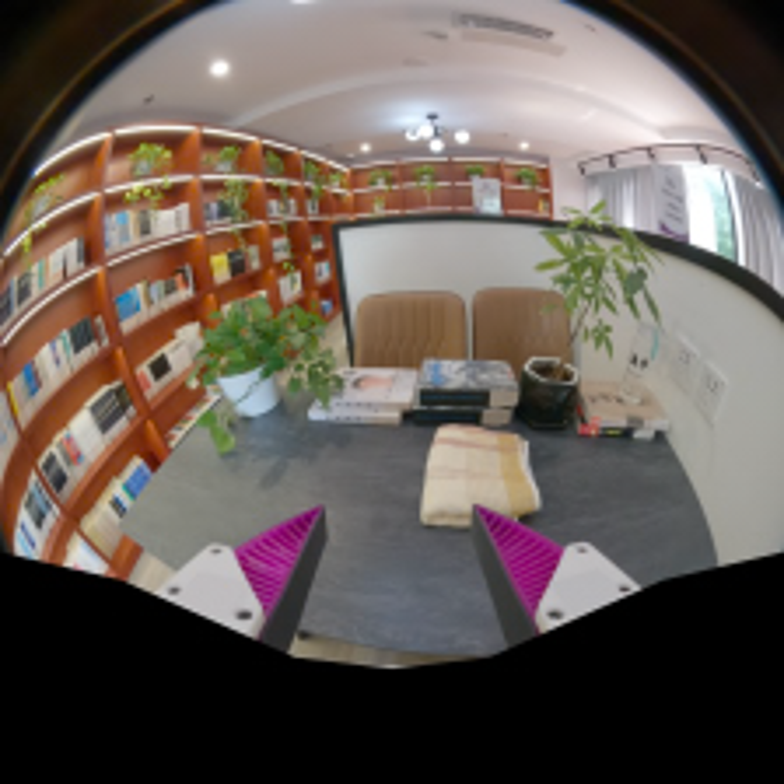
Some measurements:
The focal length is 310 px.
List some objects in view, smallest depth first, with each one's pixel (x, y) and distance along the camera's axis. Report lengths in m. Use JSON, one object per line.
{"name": "folded beige towel", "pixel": [467, 467], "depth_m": 0.473}
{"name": "book", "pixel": [603, 404], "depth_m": 0.555}
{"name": "potted plant", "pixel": [246, 348], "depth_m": 0.599}
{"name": "book", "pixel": [439, 383], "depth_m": 0.622}
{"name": "book", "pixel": [425, 414], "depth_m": 0.632}
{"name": "brown chair", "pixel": [509, 323], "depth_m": 1.074}
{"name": "brown chair", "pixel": [393, 330], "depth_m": 1.112}
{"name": "potted plant", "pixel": [225, 159], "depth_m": 1.559}
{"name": "potted plant", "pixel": [274, 166], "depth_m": 2.102}
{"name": "potted plant", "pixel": [526, 176], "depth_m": 3.398}
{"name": "potted plant", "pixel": [425, 176], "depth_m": 3.741}
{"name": "potted plant", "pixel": [379, 176], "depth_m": 3.855}

